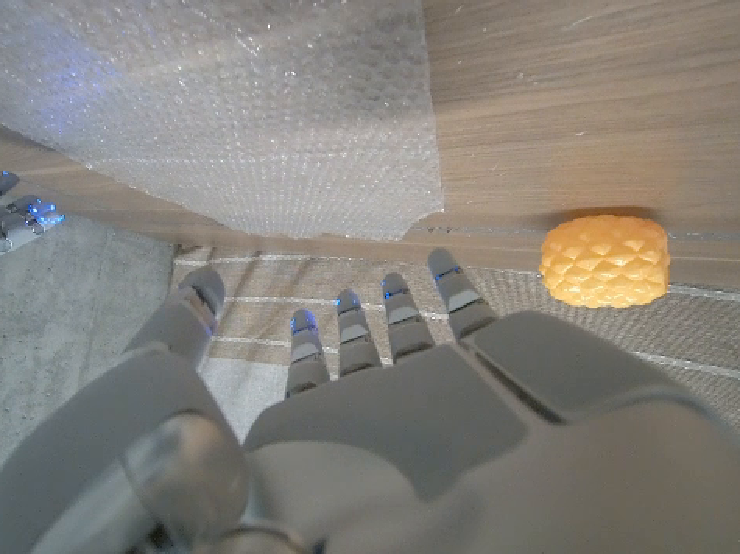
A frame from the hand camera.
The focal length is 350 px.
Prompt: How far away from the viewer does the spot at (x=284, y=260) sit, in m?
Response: 0.915 m, roughly.

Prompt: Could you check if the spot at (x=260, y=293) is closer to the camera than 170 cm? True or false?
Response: True.

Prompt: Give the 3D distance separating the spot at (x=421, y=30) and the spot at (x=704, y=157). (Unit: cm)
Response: Somewhere around 21.6 cm.

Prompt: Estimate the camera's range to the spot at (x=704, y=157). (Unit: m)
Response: 0.262 m or so.

